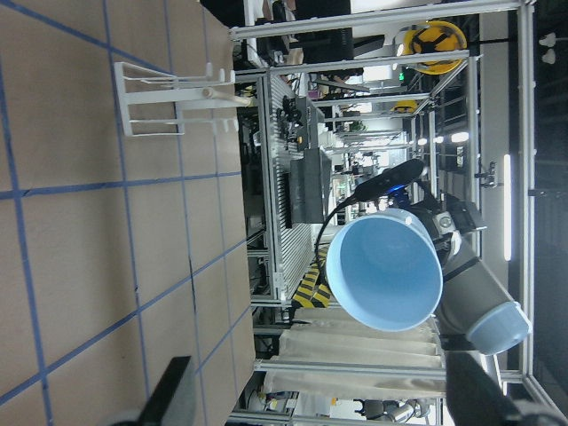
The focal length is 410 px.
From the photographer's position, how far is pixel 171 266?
774 mm

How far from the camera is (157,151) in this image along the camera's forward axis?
72.1 centimetres

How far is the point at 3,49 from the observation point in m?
0.44

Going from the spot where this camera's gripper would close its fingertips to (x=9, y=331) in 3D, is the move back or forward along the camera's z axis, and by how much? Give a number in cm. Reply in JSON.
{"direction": "forward", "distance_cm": 29.2}

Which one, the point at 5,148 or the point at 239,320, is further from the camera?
the point at 239,320

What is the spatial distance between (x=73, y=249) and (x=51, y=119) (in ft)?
0.55

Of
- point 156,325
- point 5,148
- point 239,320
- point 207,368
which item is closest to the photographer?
point 5,148

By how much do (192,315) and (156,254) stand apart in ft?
0.63

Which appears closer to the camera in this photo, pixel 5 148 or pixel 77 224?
pixel 5 148

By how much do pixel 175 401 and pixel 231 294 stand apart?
0.94 meters

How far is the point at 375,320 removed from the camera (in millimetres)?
370

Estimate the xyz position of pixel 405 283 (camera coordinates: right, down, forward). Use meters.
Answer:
(0.114, 0.066, 0.394)

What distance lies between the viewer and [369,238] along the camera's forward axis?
0.41 metres

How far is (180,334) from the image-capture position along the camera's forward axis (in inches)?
31.81

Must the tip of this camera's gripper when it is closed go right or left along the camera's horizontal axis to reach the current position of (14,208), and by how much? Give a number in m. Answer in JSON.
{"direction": "left", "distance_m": 0.314}

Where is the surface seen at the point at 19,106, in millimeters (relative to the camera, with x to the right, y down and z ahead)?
(-298, -121, 458)

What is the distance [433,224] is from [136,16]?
55.9cm

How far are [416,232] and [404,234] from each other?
25 mm

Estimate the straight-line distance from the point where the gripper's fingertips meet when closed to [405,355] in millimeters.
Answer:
1362

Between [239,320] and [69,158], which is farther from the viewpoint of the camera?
[239,320]

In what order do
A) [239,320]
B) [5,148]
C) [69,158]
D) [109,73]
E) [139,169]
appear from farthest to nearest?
[239,320] → [139,169] → [109,73] → [69,158] → [5,148]

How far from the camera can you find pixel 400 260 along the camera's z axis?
0.40 metres

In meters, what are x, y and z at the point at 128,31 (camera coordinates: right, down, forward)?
(-0.245, -0.284, 0.637)

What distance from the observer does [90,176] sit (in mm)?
564

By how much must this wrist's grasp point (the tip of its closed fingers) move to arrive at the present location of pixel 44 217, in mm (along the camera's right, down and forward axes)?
(-303, -54, 333)

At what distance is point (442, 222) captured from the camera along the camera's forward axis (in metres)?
0.44

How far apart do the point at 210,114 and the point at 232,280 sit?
41.2cm
